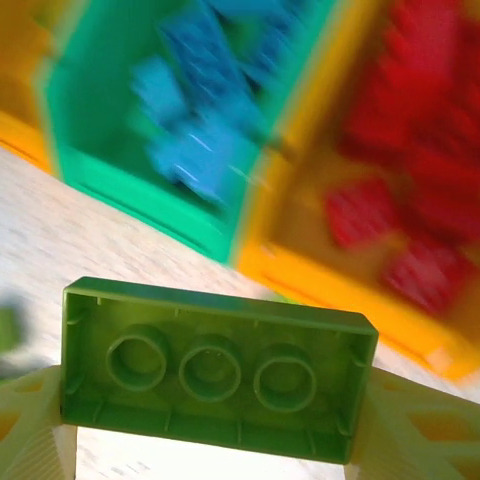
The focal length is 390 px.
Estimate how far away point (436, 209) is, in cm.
17.2
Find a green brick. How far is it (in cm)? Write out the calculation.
Position in the image: (257, 375)
Edges: (63, 348), (363, 390)
Size in the image = √((363 - 63)² + (390 - 348)²) = 303 px
Real size ≈ 6.2 cm
Depth = focal length × real size / size in the image = 390 × 6.2 / 303 = 8.0 cm
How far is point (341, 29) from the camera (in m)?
0.15
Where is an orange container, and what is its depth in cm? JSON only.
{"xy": [290, 254], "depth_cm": 18.4}
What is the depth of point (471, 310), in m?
0.18
